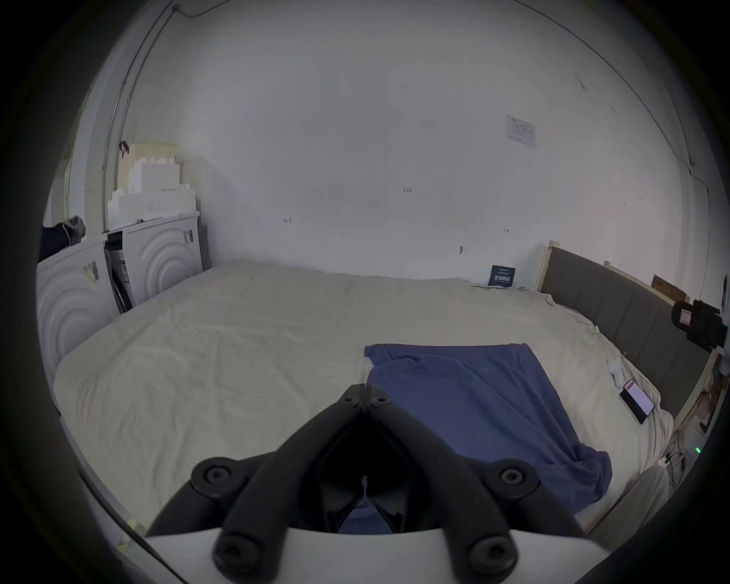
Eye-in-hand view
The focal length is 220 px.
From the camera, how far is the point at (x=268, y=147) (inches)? 37.9 in
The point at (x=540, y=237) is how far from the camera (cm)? 104.1 cm
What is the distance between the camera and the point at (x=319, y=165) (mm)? 1000 mm
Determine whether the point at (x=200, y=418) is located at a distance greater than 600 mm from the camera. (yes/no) no
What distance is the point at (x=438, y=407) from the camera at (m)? 0.372 m
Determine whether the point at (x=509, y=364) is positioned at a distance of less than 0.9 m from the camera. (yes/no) yes
